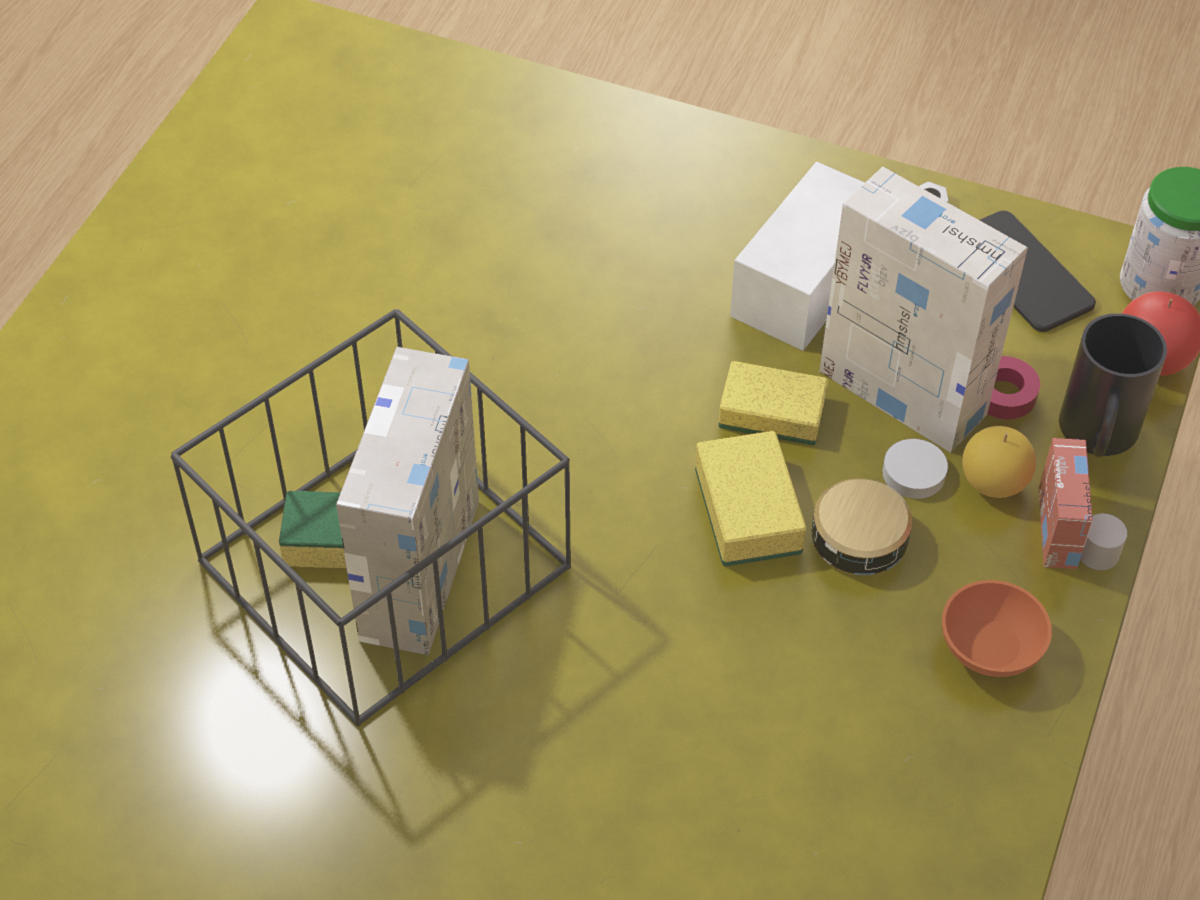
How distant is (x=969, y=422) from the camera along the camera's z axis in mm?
1845

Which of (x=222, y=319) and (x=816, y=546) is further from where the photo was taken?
(x=222, y=319)

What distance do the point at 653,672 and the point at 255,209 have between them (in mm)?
668

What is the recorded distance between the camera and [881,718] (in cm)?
167.9

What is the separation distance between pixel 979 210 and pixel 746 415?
0.38 meters

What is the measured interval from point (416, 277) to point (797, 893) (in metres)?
0.73

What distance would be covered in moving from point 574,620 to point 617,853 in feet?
0.73

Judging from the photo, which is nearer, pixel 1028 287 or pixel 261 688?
pixel 261 688

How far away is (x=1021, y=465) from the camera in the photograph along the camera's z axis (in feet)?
5.84

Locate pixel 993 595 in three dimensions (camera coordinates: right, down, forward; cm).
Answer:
(33.5, 12.4, 173.1)

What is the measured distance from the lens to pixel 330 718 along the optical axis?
1.68 meters

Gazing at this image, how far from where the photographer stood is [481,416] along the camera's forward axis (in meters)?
1.73

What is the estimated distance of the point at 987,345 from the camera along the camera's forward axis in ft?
5.78

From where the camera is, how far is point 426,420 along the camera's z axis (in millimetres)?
1620

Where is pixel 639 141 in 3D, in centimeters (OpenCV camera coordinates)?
(4.1, -31.9, 210.1)

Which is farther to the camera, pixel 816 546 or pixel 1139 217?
pixel 1139 217

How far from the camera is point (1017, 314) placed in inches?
76.98

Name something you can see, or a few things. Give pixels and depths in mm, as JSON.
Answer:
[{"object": "box", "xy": [919, 307], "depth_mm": 1751}, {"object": "cap", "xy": [915, 468], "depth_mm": 1821}]
